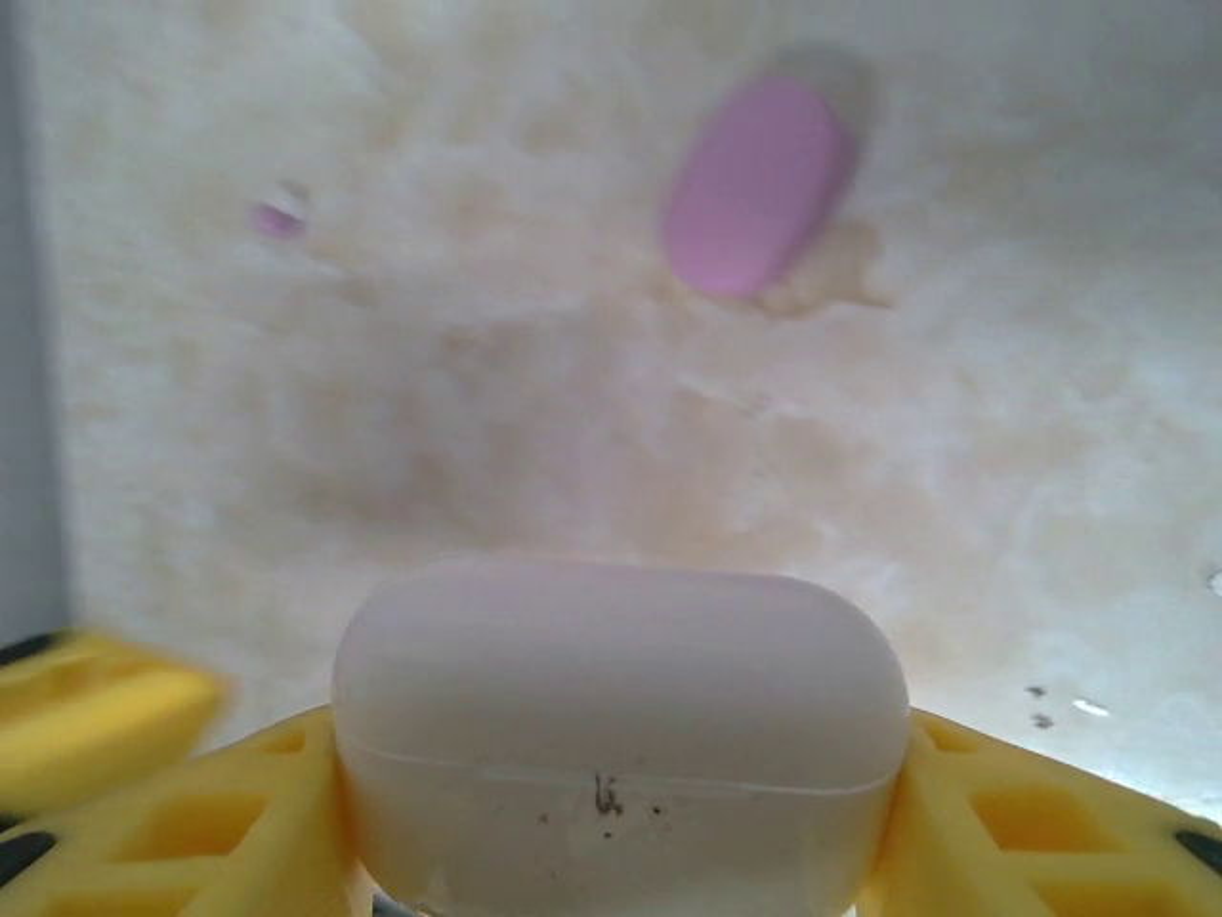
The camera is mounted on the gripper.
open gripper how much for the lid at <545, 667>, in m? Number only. 0.022
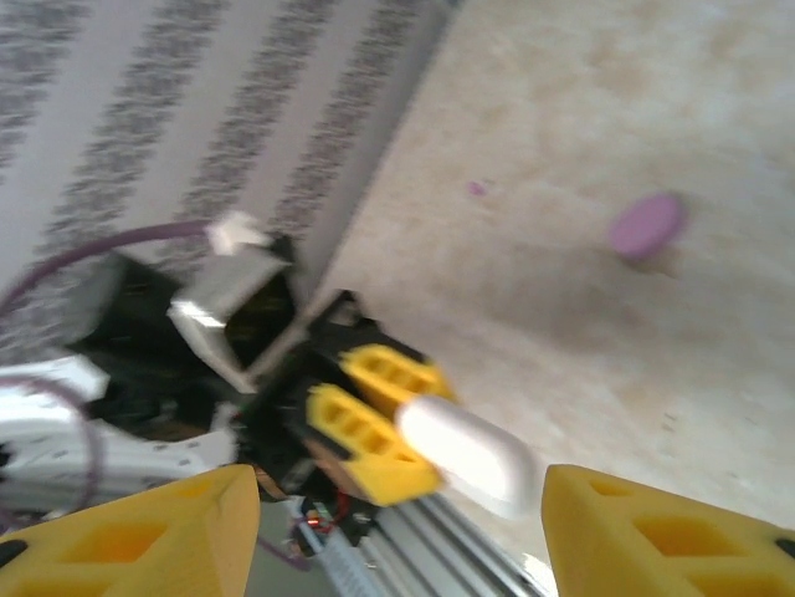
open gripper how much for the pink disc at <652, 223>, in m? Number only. 0.043
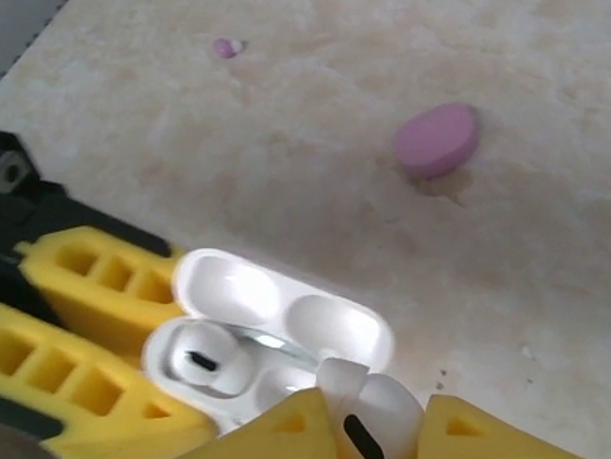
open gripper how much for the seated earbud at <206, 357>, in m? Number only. 0.020
